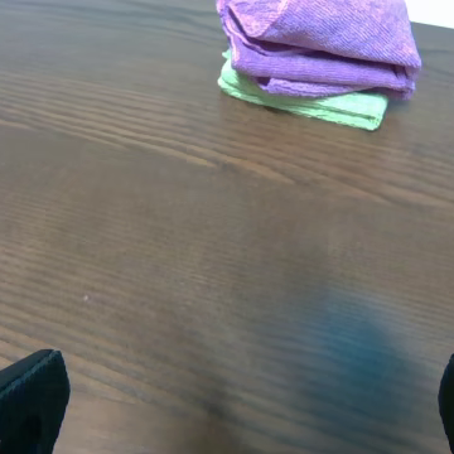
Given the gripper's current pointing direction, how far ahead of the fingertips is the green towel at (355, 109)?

0.292 meters ahead.

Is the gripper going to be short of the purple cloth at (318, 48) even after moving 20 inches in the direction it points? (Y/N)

N

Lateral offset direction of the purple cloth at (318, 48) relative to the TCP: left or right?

Right for the purple cloth at (318, 48).

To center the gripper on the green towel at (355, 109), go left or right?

From what I can see, right.

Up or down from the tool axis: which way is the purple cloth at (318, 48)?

Shift up.

